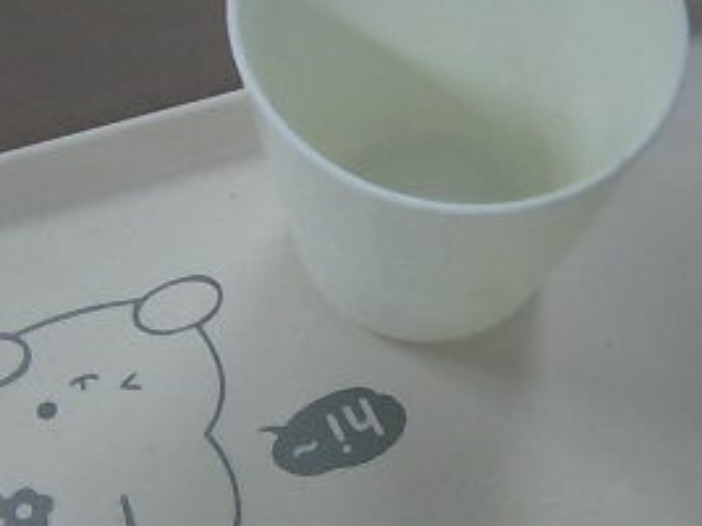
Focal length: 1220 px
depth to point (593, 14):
0.23m
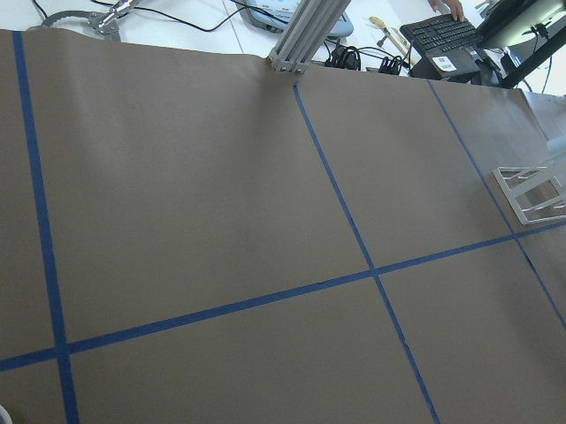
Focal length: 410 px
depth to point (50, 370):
0.36m
